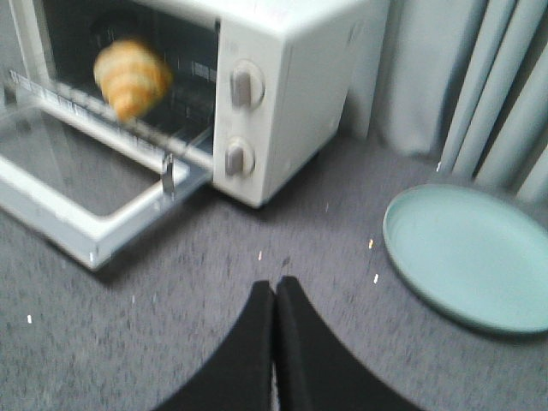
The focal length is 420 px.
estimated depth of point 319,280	421 millimeters.
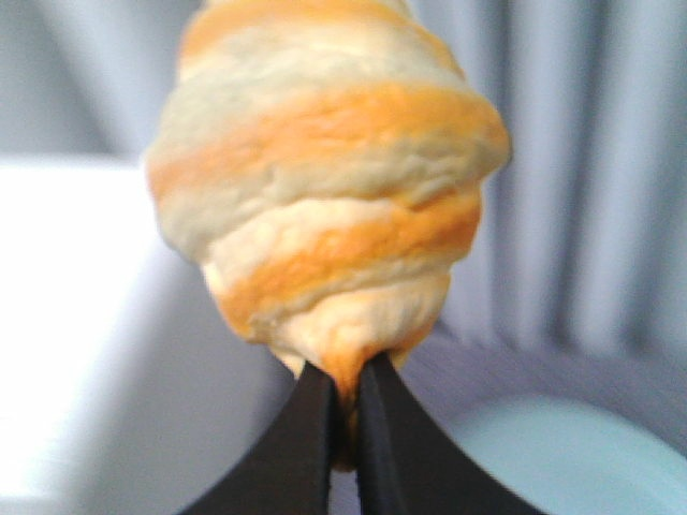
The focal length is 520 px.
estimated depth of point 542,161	371 millimeters.
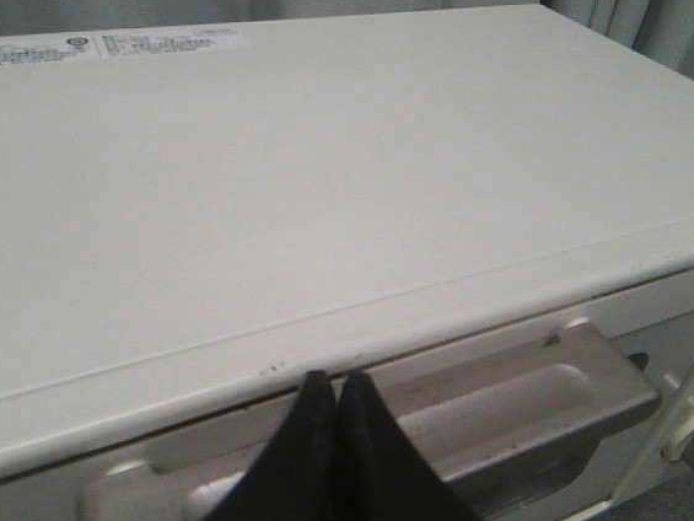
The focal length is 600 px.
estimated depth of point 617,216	181 millimeters.
